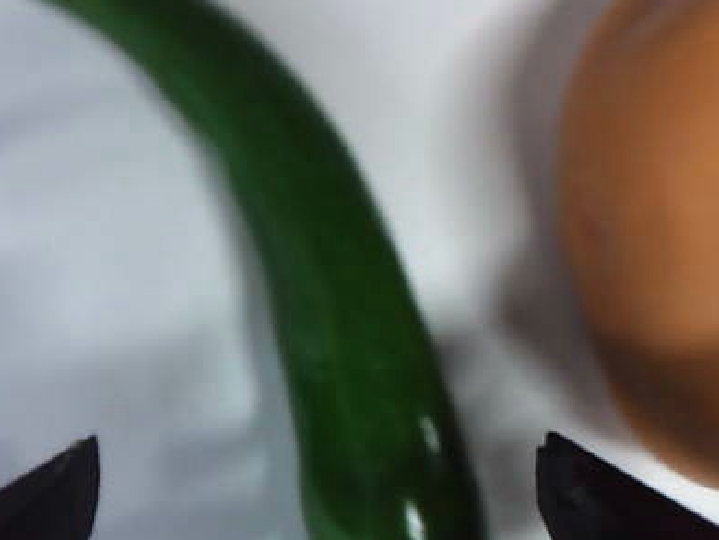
[request] Figure out whether the spot at pixel (561, 373) or the cucumber seen at (343, 387) is nearer the camera.
[reply] The cucumber seen at (343, 387) is closer to the camera.
[request] does the camera sit more than 300 millimeters from the spot at pixel (118, 476)
Return a boolean.
[reply] False
[request] Kindly provide the distance between the cucumber seen at (343, 387) and the spot at pixel (118, 476). Give it in mm.
[reply] Estimated: 54 millimeters.
